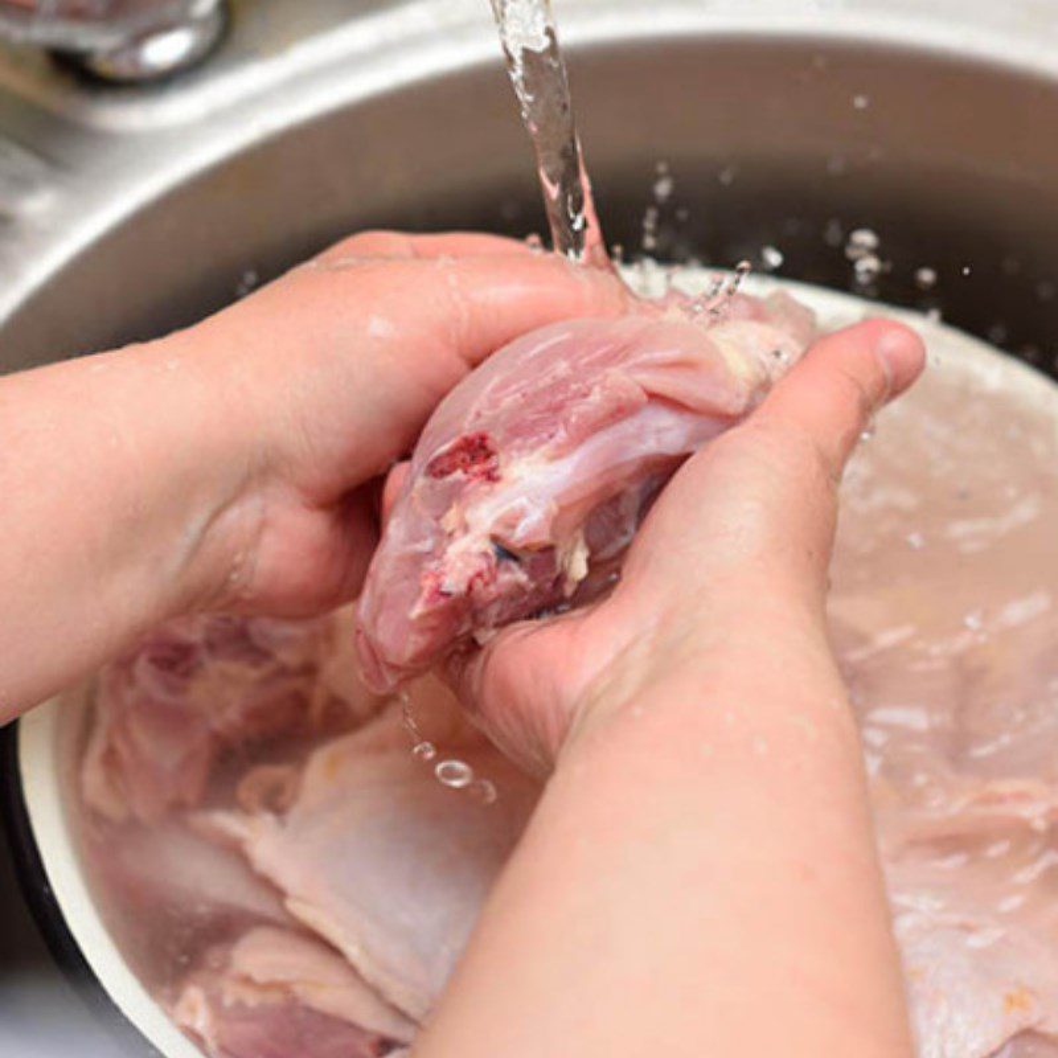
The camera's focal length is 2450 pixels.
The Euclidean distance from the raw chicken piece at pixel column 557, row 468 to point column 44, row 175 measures 277 mm.
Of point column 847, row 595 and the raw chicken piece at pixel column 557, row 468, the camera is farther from point column 847, row 595.
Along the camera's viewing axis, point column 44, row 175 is 762 mm out.
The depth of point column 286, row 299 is 618 mm.
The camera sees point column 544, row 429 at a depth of 558 mm.
